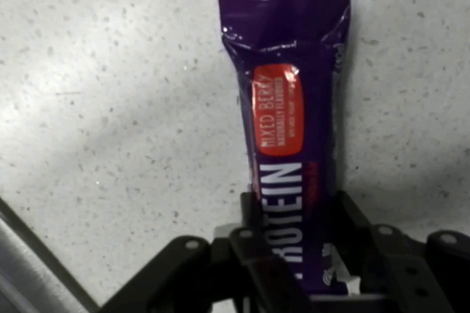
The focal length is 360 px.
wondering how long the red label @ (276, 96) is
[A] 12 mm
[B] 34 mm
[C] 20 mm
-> [B]
